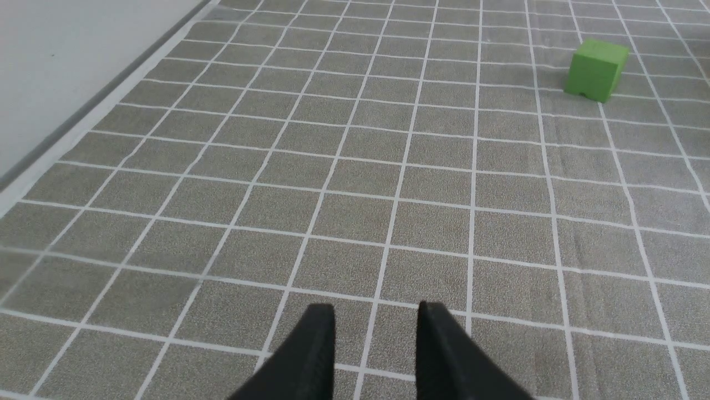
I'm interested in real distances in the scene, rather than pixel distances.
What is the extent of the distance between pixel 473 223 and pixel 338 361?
0.115 metres

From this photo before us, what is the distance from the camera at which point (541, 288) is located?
25.9 cm

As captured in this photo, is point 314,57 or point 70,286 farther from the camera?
point 314,57

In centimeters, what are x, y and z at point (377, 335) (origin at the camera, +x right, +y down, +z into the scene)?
(0.9, 6.3, 24.4)

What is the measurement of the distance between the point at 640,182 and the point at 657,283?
0.086 meters

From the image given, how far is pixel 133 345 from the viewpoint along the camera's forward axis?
9.65 inches

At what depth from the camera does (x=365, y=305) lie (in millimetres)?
257

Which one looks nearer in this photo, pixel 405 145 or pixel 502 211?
pixel 502 211

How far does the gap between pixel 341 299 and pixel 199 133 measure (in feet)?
0.620

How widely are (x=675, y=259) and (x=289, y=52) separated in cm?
34.3

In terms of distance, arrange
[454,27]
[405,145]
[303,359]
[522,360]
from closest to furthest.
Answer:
[303,359] → [522,360] → [405,145] → [454,27]

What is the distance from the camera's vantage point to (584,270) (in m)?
0.268

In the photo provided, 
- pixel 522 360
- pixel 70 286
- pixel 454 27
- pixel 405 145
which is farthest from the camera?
pixel 454 27

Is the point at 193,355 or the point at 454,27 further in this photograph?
the point at 454,27

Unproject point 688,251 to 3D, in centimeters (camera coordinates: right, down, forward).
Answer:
(18.4, 2.5, 28.1)

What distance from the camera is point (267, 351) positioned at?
0.241m

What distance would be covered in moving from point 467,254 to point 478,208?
3.9 cm

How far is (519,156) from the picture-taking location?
1.115 feet

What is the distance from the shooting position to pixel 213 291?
26.8 cm

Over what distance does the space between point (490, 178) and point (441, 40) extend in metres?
0.200

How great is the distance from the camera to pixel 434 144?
0.348 metres

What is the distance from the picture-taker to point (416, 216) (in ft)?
0.984

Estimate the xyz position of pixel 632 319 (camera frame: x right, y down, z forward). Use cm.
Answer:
(13.4, 5.5, 24.6)
